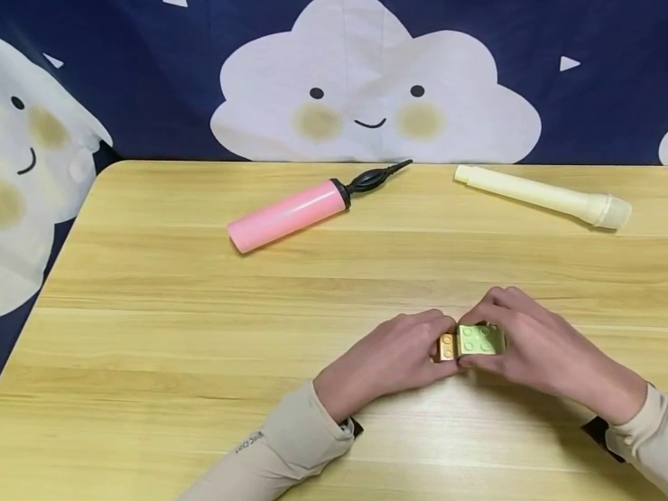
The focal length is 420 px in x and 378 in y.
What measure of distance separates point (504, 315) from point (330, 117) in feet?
1.264

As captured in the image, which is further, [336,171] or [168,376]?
[336,171]

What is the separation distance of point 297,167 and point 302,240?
5.58 inches

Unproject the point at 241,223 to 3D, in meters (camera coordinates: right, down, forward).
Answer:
(-0.119, -0.038, 0.561)

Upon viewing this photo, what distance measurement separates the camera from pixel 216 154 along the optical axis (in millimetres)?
676

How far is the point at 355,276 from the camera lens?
55.6cm

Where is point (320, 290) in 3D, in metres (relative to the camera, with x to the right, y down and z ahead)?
(-0.017, 0.059, 0.557)

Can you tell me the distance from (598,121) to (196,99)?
0.539 meters

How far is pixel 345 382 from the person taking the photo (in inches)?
15.67

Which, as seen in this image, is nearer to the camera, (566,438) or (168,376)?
(566,438)

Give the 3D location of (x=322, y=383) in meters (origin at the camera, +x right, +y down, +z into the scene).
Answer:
(-0.011, 0.140, 0.407)

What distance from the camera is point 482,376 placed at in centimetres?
47.4

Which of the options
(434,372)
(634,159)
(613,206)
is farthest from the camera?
(634,159)

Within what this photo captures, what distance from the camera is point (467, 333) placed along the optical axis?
0.415 metres

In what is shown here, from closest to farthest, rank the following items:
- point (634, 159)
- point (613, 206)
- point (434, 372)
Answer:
point (434, 372) → point (613, 206) → point (634, 159)

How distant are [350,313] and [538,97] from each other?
1.293ft

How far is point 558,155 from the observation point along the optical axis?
1.950ft

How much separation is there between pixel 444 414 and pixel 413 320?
0.437ft

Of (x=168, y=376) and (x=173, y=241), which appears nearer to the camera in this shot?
(x=168, y=376)

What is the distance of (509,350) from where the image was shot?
1.197ft

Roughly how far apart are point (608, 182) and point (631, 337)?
251mm

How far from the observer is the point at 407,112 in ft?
1.873

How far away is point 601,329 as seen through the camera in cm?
48.3
